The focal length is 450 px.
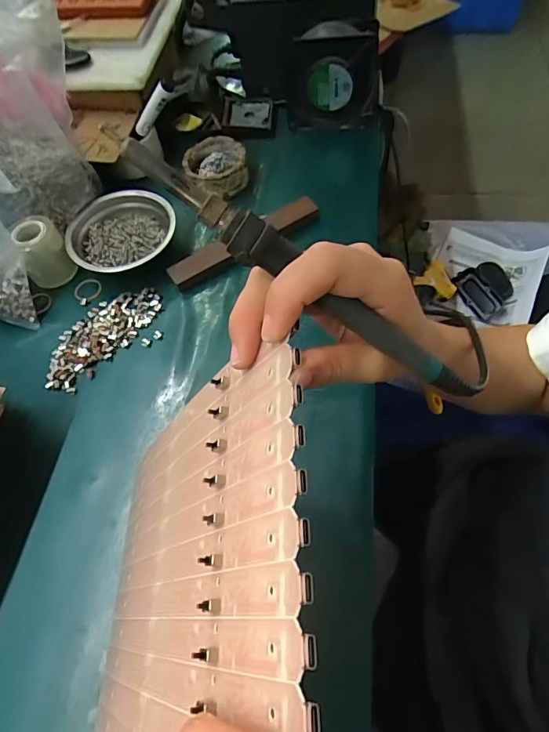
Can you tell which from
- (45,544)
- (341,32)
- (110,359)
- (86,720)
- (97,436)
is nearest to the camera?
(86,720)

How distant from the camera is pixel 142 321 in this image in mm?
509

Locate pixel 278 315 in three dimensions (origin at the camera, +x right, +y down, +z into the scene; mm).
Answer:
(2, -21, 184)

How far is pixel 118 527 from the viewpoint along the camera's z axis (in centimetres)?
39.9

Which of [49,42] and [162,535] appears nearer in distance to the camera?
[162,535]

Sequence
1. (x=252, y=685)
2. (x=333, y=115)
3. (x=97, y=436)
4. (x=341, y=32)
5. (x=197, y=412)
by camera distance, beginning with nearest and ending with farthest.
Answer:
(x=252, y=685) → (x=197, y=412) → (x=97, y=436) → (x=341, y=32) → (x=333, y=115)

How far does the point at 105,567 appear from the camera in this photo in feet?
1.26

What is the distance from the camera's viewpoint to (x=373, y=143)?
70.3 cm

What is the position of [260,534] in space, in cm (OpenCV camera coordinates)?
(-0.5, 6.4, 16.9)

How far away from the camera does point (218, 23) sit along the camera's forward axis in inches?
25.96

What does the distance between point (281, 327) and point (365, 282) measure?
4.2cm

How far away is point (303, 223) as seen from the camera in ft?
1.80

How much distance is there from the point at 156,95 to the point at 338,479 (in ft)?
1.77

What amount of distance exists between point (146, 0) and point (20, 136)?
34.3cm

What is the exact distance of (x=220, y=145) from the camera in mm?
620

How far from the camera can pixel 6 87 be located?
471 millimetres

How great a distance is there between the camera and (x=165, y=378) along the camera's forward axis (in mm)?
468

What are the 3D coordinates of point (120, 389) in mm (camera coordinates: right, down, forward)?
(-162, 24, 471)

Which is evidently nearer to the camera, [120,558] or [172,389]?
[120,558]

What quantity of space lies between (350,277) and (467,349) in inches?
5.72

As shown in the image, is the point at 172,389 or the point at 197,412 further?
the point at 172,389

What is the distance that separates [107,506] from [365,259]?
33.6cm

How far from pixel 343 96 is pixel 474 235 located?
1.651ft
